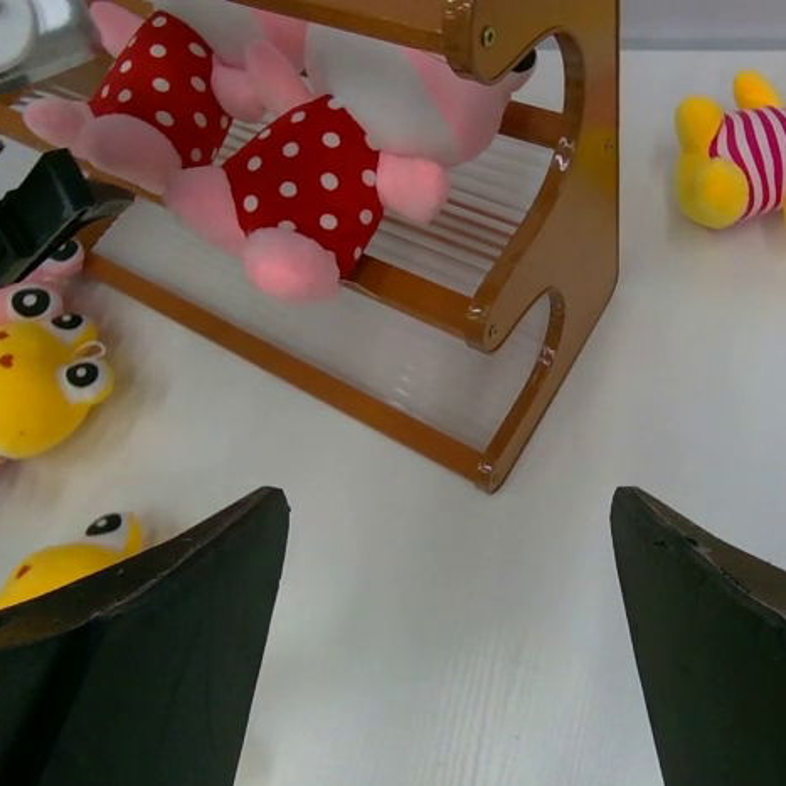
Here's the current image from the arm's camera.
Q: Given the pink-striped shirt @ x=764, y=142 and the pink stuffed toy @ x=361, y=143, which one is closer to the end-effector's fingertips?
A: the pink stuffed toy
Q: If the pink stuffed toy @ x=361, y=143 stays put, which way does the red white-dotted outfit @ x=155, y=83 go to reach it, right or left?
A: right
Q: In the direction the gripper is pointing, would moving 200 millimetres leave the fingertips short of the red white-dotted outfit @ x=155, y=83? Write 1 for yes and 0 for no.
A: 1
